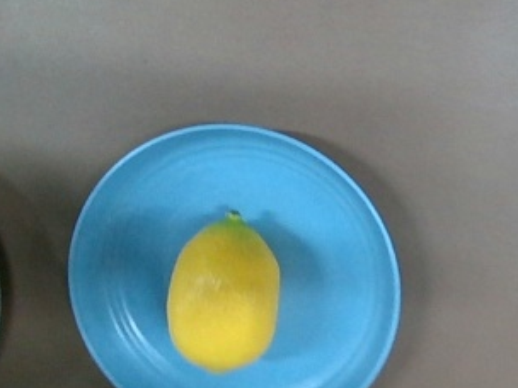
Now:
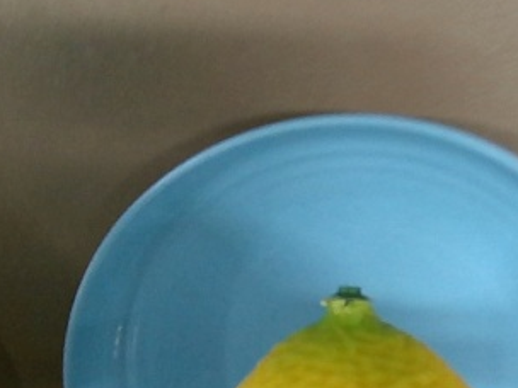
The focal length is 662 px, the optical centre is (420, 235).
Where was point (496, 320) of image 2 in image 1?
[322, 245]
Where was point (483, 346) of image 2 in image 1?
[314, 260]
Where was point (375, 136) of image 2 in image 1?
[258, 134]
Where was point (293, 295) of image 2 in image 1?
[210, 220]
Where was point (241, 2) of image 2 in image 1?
[196, 57]
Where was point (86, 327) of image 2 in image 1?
[91, 224]
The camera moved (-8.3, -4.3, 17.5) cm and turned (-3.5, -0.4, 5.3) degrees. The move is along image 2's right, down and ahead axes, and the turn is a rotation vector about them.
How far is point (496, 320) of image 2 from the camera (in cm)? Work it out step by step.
Match in image 1: (322, 245)
Lens distortion: small
Corrected for the turn = (322, 245) rotated by (3.5, 0.4, -5.3) degrees = (326, 213)
Parallax in x = 326 - 496 = -170 px
Pixels from centre = 326 - 420 = -94 px
Depth = (focal length * move right - pixels from centre * move ahead) / parallax = (662 * (-8.3) - (-94) * 17.5) / (-170) = (-5494.6 - (-1645)) / (-170) = -3849.6 / (-170) = 22.6 cm
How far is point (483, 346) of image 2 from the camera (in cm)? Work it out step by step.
Match in image 1: (314, 260)
Lens distortion: small
Corrected for the turn = (314, 260) rotated by (3.5, 0.4, -5.3) degrees = (320, 229)
Parallax in x = 320 - 483 = -163 px
Pixels from centre = 320 - 420 = -100 px
Depth = (focal length * move right - pixels from centre * move ahead) / parallax = (662 * (-8.3) - (-100) * 17.5) / (-163) = (-5494.6 - (-1750)) / (-163) = -3744.6 / (-163) = 23.0 cm
